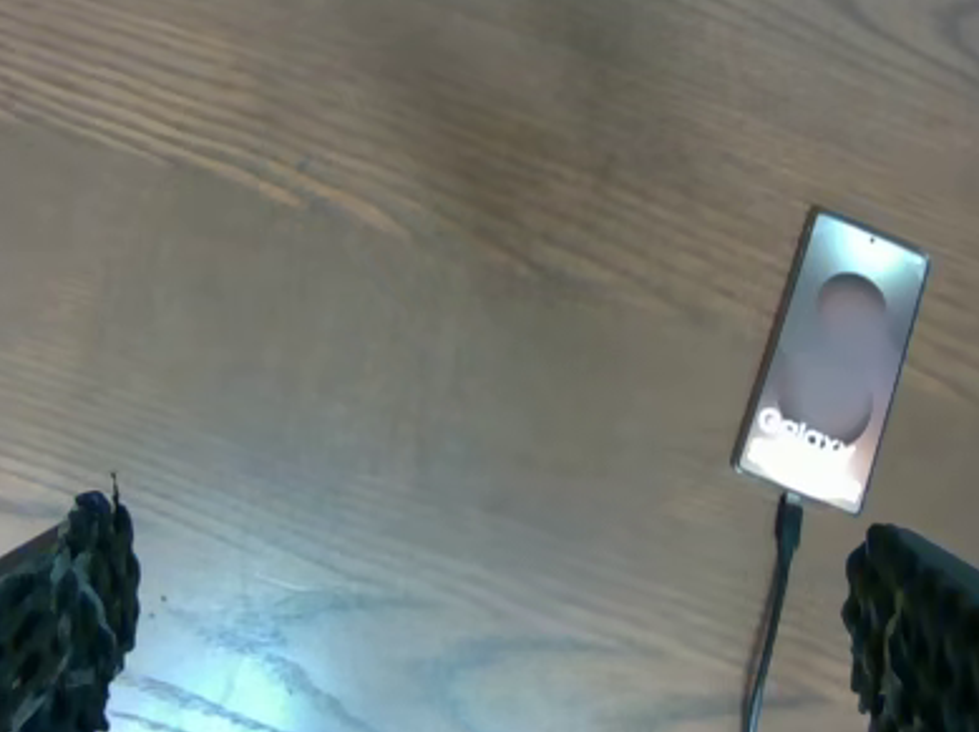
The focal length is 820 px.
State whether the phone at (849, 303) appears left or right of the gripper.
right

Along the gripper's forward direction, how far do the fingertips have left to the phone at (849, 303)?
around 13.9 inches

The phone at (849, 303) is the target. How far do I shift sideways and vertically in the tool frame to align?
right 7.9 inches, down 5.8 inches

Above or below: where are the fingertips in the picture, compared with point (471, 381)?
below

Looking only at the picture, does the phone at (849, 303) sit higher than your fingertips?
yes

